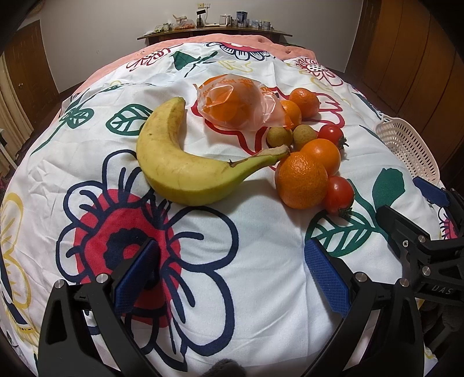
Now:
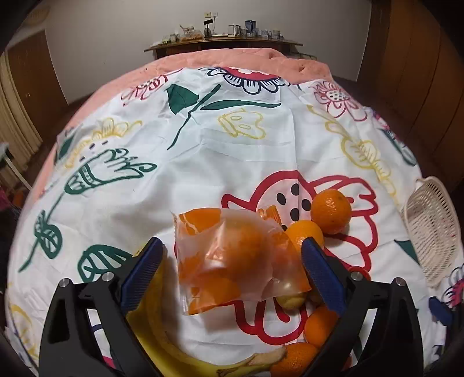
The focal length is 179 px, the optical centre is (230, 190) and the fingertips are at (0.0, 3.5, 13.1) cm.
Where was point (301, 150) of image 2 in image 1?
[279, 79]
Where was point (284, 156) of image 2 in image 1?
[267, 80]
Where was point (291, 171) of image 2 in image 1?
[272, 87]
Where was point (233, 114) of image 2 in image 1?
[229, 60]
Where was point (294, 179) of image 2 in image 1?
[275, 90]
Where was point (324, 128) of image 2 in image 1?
[298, 72]
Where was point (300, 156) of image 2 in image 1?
[279, 82]
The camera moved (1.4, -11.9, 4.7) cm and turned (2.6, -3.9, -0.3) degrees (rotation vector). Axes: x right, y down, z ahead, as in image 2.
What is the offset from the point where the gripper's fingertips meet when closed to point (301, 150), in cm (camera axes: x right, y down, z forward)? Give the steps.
Same point in image 1: (279, 79)
Lens distortion: too large to triangulate
Estimated depth ≈ 19.1 cm
Right of the camera ≈ 8.2 cm
Down from the camera ≈ -4.6 cm
Offset = (right, down, depth) - fingertips = (8.2, -4.6, 19.1) - (0.0, 3.5, 13.1) = (8.2, -8.1, 6.0) cm
Between the fingers? no
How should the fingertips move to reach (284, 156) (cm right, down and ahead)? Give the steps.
Same point in image 1: (267, 80)
Lens distortion: too large to triangulate
Estimated depth ≈ 18.7 cm
Right of the camera ≈ 6.0 cm
Down from the camera ≈ -3.7 cm
Offset = (right, down, depth) - fingertips = (6.0, -3.7, 18.7) - (0.0, 3.5, 13.1) = (6.0, -7.2, 5.6) cm
Between the fingers? no
